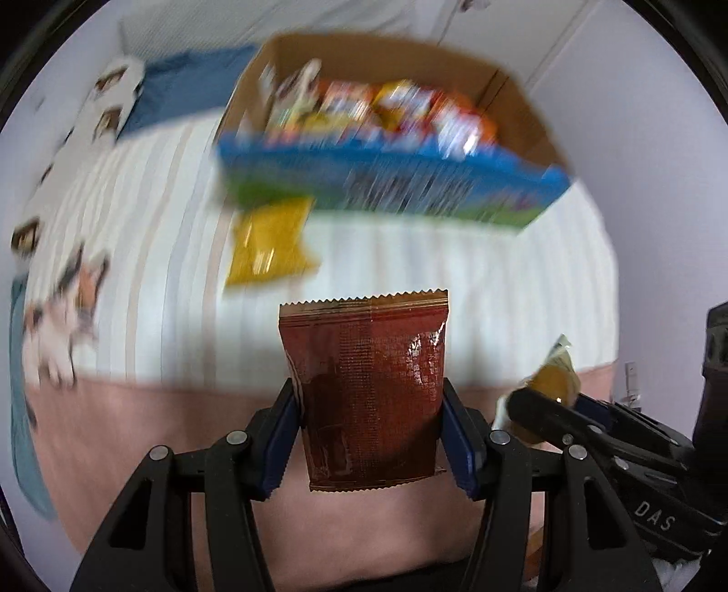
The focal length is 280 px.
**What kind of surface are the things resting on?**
A striped and pinkish-brown fabric cover

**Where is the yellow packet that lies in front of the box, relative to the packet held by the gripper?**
The yellow packet is on the cloth, beyond the held packet and a little to its left.

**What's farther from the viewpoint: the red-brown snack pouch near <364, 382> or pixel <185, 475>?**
red-brown snack pouch near <364, 382>

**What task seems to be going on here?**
Sorting or packing small packets

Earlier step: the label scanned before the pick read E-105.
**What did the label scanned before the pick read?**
The label scanned before the pick read E-105.

